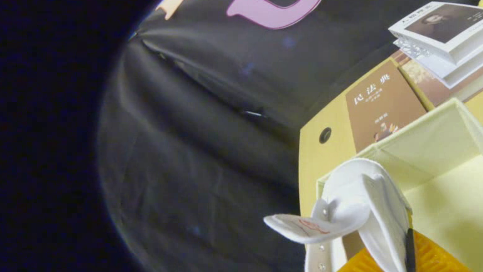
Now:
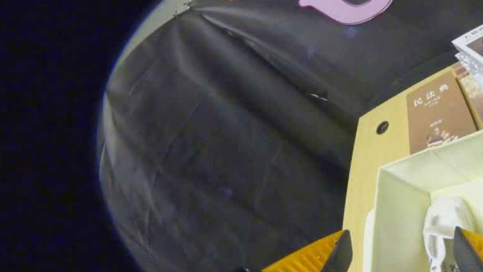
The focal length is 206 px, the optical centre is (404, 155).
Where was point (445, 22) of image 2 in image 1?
[382, 13]
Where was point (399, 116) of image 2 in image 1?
[340, 119]
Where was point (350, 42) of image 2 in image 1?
[283, 49]
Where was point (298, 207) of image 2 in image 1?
[255, 237]
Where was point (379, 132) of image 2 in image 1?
[322, 141]
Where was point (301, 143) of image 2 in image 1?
[243, 166]
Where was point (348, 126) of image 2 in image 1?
[290, 141]
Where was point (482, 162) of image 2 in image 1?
[447, 148]
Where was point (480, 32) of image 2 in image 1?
[418, 14]
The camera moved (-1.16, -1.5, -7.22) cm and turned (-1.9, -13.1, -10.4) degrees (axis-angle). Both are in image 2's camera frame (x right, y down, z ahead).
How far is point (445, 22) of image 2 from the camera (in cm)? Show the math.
Same point in image 1: (382, 13)
Lens distortion: too large to triangulate
Depth by eye: about 58.9 cm
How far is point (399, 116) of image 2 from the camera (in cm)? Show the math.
Same point in image 1: (340, 119)
Lens distortion: too large to triangulate
Depth by eye: about 70.9 cm
